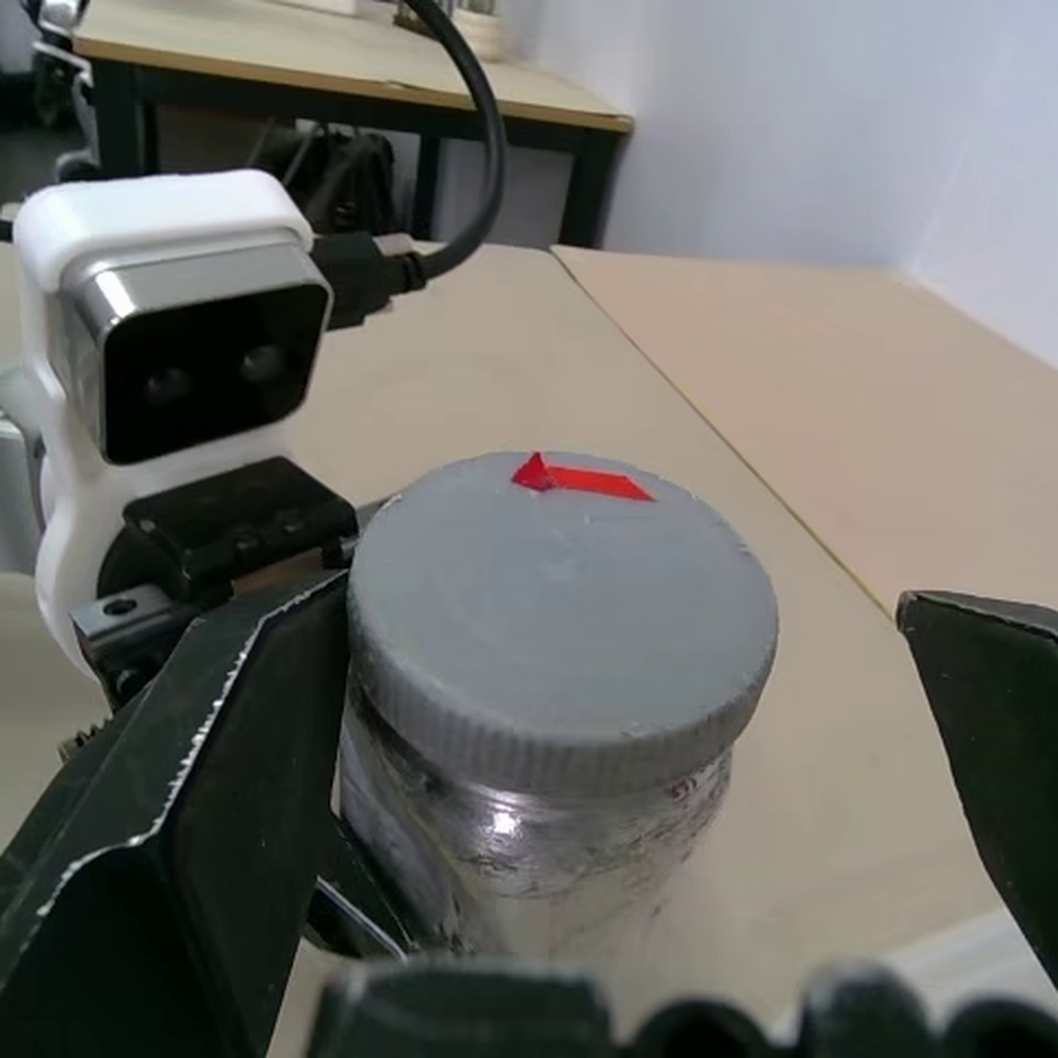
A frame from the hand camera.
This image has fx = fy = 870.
Would you mind estimating how wide the grey lid is?
about 46 mm
